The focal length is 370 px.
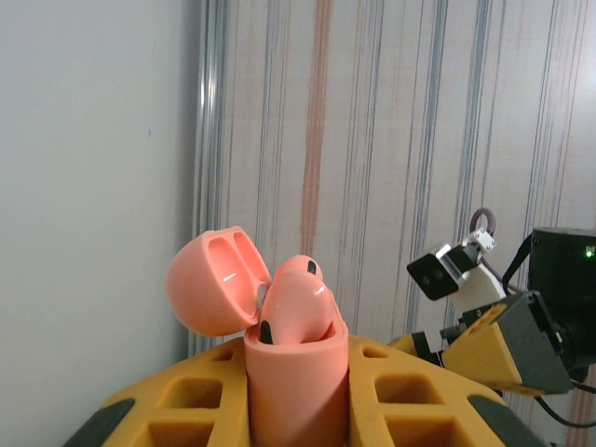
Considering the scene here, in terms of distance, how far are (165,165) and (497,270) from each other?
0.714 metres

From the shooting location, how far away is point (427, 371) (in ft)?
0.234

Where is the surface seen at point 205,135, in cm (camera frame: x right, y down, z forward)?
(-20.5, -20.1, 83.5)

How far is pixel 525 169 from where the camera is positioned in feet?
2.102

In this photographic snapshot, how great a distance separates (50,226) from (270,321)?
2.070 feet

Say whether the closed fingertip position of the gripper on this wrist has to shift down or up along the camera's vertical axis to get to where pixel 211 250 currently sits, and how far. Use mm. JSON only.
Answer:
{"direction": "up", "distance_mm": 28}

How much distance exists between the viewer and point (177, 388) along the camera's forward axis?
0.069m

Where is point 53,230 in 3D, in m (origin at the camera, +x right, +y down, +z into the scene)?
(-0.387, 0.011, 0.580)

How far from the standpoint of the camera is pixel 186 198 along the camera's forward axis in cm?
90.1

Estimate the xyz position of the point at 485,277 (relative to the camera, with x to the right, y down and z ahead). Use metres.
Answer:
(0.159, 0.045, 0.302)

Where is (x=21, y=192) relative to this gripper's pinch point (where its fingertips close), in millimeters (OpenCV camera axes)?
(-401, -80, 434)

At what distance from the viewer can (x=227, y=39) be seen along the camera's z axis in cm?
81.2

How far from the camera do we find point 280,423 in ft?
0.198

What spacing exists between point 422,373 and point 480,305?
0.898 feet

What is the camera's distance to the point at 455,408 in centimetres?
6.0

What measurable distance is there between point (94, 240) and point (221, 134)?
35.5 centimetres

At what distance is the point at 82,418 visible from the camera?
0.670 meters

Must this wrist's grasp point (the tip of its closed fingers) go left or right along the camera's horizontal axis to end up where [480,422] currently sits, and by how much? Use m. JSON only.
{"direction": "right", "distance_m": 0.027}

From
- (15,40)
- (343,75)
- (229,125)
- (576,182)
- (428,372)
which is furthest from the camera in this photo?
(229,125)

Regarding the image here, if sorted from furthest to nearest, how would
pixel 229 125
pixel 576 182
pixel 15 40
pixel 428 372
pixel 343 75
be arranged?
pixel 229 125 → pixel 343 75 → pixel 576 182 → pixel 15 40 → pixel 428 372

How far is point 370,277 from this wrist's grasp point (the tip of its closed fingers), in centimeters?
68.1

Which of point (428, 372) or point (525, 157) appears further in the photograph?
point (525, 157)

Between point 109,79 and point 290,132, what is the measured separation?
35.4 centimetres

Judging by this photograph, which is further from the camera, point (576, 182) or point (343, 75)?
point (343, 75)

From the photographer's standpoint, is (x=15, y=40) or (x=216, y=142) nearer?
(x=15, y=40)

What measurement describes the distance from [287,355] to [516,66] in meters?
0.748

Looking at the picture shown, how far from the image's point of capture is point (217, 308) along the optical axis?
76 mm
